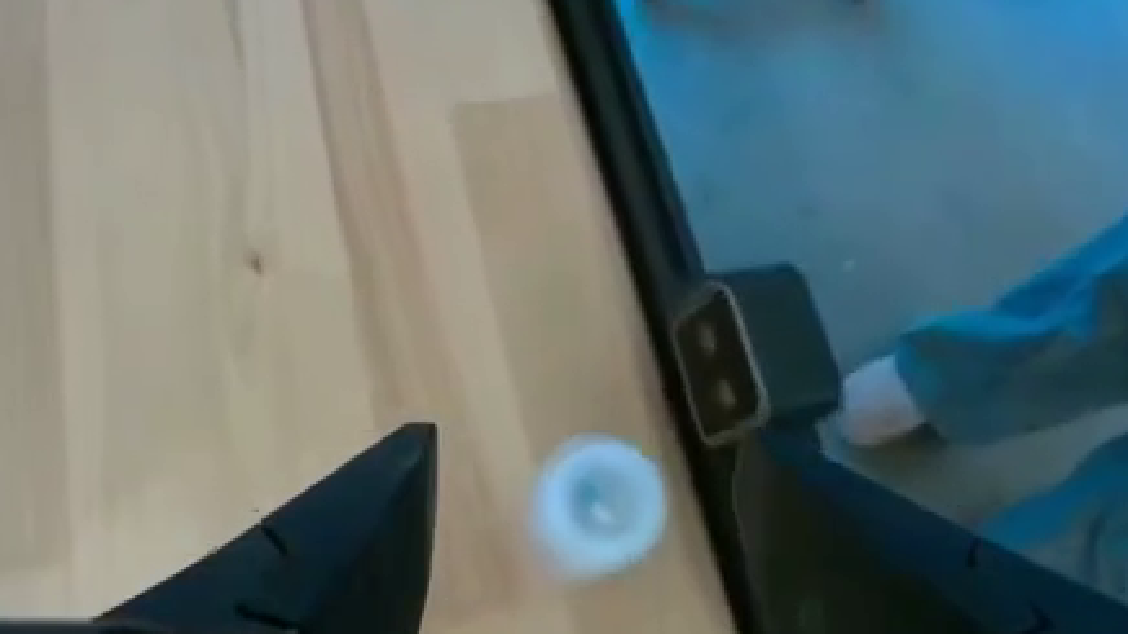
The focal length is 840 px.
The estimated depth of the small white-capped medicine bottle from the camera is 8 inches.
